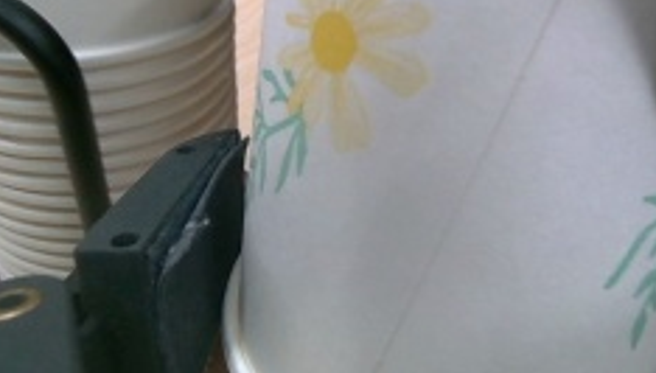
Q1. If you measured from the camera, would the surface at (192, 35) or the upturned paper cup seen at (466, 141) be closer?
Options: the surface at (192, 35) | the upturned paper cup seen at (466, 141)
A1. the upturned paper cup seen at (466, 141)

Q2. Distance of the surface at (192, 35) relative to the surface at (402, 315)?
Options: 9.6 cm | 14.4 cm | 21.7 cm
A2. 9.6 cm

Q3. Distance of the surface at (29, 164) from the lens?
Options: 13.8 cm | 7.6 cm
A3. 13.8 cm

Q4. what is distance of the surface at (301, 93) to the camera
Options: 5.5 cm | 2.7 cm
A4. 5.5 cm

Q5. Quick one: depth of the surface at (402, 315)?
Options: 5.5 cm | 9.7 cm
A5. 5.5 cm

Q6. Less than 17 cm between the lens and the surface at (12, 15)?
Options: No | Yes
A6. Yes

